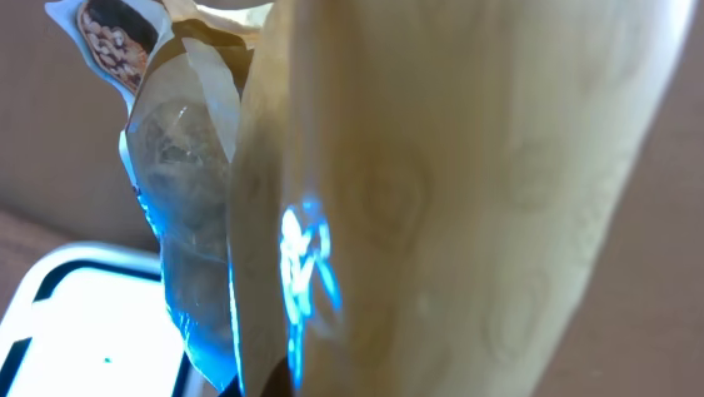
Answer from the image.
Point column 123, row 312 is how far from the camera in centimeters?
19.3 centimeters.
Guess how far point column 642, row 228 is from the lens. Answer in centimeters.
20.9 centimeters.
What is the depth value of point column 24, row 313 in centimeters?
17.5 centimeters.
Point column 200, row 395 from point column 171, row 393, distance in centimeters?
1.3 centimeters.
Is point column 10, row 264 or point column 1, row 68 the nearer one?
Point column 1, row 68.
